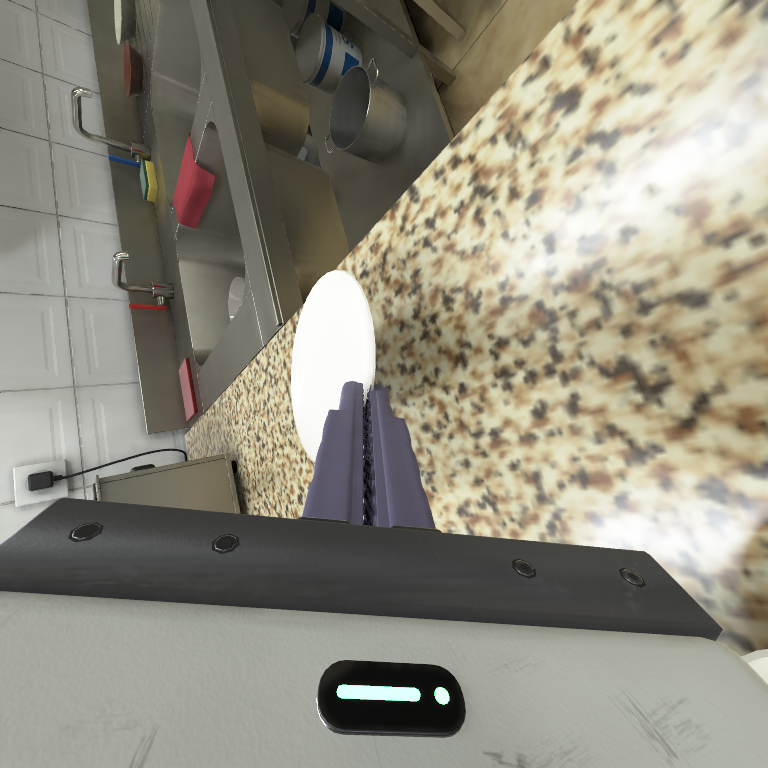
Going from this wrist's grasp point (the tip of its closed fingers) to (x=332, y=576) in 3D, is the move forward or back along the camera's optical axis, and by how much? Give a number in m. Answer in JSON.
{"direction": "back", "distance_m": 0.145}

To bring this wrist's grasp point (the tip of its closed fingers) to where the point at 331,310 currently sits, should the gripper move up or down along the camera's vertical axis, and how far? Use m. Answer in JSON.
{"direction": "up", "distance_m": 0.064}

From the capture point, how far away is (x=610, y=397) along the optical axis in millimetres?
179

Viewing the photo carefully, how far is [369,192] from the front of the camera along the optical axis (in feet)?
4.567

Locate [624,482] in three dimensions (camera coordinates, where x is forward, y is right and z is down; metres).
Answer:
(0.177, 0.120, 0.049)

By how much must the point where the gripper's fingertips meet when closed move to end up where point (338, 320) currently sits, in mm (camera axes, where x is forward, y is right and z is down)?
(42, -20, -56)

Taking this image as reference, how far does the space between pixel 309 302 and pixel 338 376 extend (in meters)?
0.071

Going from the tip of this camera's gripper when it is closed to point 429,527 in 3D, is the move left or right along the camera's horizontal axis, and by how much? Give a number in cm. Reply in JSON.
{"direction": "right", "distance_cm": 2.4}

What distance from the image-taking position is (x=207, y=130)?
0.690 m

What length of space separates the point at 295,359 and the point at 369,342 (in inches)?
4.73

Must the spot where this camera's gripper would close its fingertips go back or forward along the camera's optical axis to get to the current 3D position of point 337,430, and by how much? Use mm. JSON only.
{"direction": "back", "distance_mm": 68}

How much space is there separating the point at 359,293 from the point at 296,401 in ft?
0.405

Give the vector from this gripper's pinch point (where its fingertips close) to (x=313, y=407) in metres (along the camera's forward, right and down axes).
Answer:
(0.069, -0.043, 0.008)

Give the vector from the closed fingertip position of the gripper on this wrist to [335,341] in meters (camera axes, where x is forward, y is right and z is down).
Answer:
(0.046, -0.023, -0.041)

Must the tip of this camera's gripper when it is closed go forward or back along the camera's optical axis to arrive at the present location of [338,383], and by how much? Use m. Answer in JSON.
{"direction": "forward", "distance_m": 0.039}

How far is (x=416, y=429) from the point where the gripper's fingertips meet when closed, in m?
0.090

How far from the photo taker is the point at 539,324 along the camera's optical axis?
0.666 ft

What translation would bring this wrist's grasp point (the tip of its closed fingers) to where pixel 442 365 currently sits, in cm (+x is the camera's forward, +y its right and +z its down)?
(5.2, 5.5, -2.4)

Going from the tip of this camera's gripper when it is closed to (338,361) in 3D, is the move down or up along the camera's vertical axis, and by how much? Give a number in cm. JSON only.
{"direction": "up", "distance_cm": 2.6}

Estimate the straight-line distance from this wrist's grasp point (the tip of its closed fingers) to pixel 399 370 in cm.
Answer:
9.3
